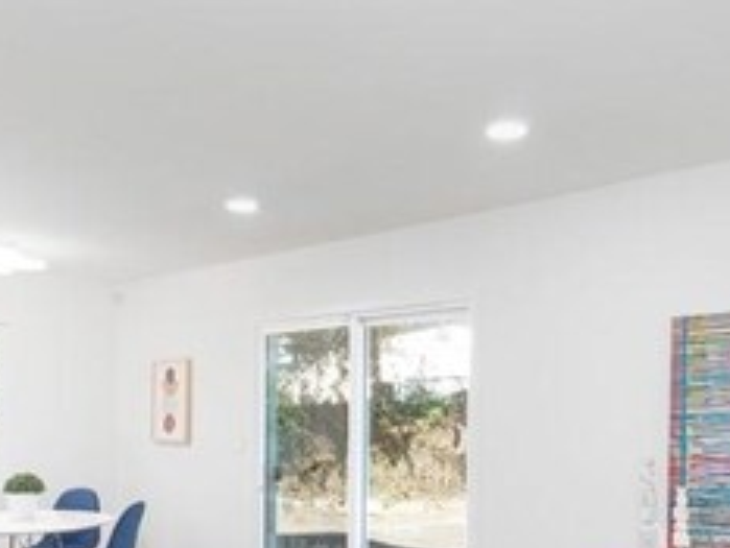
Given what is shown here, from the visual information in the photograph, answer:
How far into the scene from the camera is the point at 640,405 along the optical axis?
12.8ft

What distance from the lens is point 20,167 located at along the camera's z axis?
3911 mm

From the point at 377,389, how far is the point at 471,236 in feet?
3.68

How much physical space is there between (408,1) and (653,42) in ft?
2.50

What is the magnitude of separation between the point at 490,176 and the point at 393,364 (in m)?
1.50

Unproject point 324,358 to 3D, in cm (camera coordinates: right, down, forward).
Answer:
(-26, 56, 554)

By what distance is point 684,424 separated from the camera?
3.68 m

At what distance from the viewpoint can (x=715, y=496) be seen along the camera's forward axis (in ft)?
11.6

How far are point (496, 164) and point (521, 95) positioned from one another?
2.62ft

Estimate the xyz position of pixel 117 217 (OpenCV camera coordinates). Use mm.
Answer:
(-1362, -285, 4840)

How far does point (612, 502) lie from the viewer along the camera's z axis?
3909 millimetres

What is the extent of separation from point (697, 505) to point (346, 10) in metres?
2.44

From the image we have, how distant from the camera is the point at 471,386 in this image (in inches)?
181

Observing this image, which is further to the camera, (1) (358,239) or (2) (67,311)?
(2) (67,311)

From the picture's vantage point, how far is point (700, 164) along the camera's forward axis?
3861 mm

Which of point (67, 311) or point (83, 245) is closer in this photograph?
point (83, 245)

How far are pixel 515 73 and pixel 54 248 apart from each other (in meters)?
3.79

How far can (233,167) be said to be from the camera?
3.91 meters

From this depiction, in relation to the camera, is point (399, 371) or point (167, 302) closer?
point (399, 371)

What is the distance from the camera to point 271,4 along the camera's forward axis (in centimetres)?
244

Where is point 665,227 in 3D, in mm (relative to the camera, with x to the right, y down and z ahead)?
(1305, -179, 3947)

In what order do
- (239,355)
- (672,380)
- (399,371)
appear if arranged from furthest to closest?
(239,355) → (399,371) → (672,380)

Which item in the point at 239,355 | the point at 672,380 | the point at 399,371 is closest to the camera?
the point at 672,380
